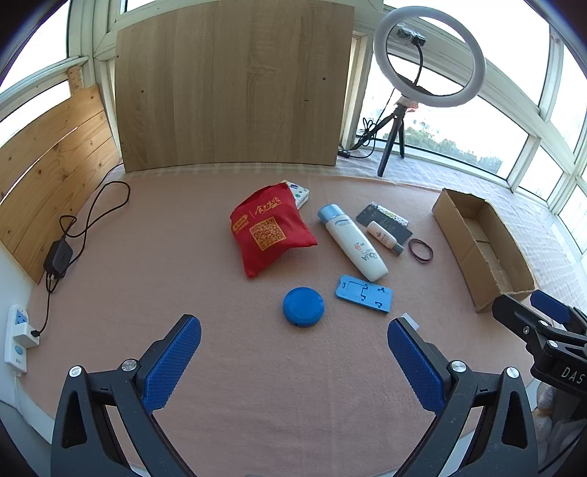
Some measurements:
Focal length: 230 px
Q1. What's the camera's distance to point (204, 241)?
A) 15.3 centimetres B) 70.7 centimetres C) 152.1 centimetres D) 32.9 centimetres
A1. D

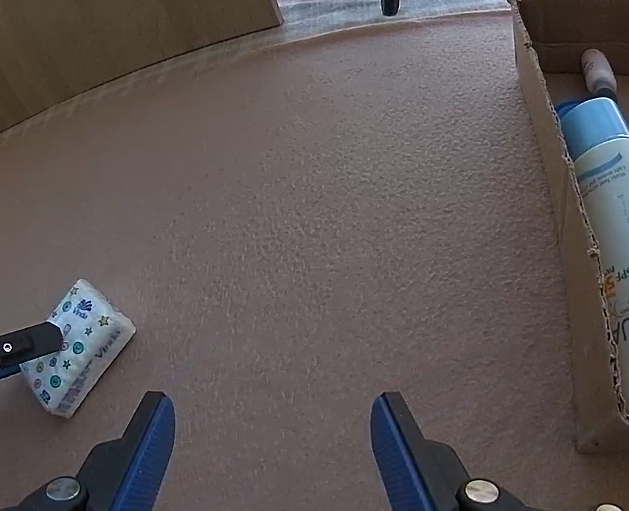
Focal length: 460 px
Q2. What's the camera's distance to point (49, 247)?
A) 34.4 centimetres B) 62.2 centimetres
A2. A

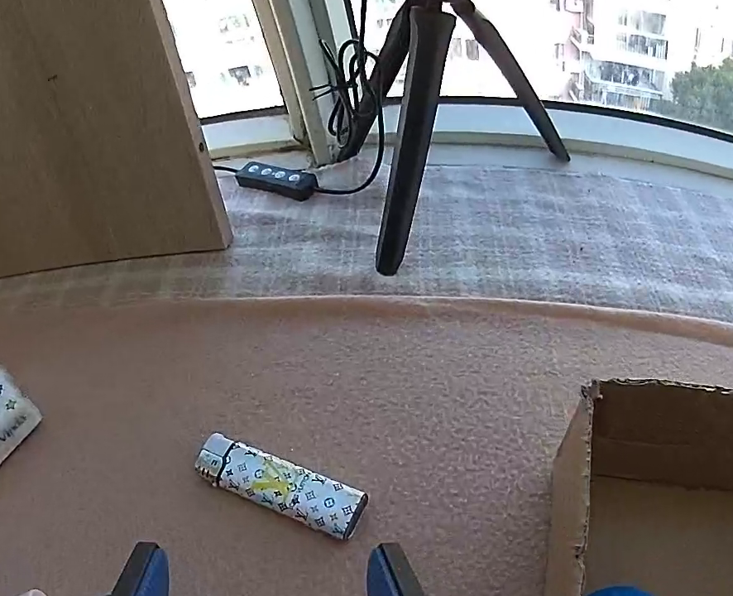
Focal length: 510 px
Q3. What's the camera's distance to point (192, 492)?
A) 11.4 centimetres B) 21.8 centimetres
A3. B

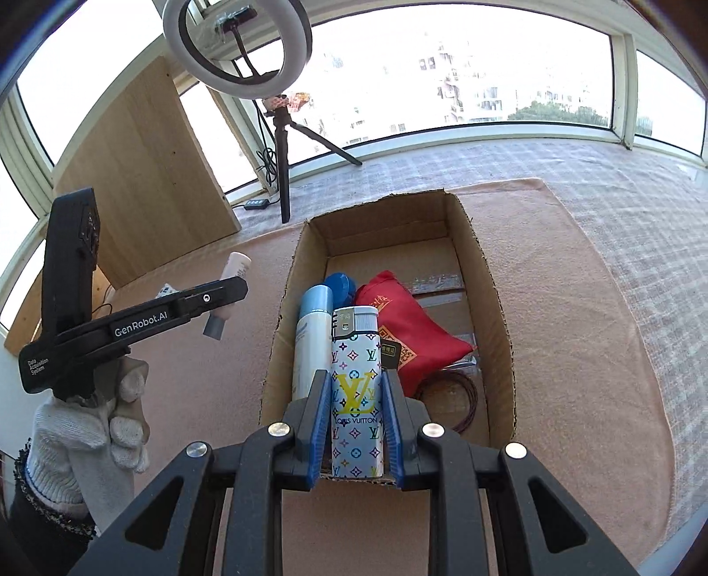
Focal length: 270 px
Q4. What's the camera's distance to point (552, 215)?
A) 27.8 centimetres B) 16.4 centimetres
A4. A

